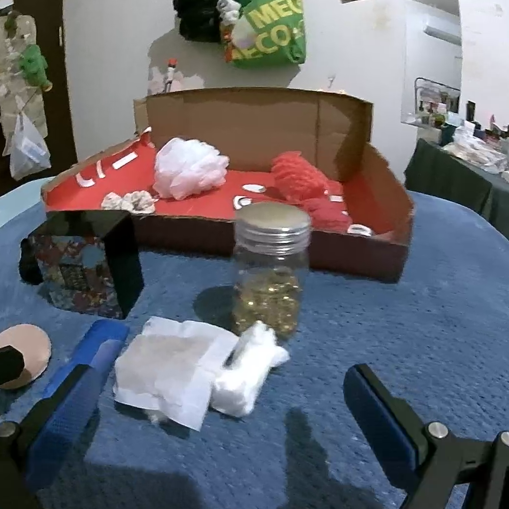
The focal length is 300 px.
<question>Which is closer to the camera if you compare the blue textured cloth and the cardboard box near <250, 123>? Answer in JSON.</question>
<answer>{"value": "blue textured cloth"}</answer>
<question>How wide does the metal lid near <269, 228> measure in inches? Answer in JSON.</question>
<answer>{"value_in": 1.5}</answer>
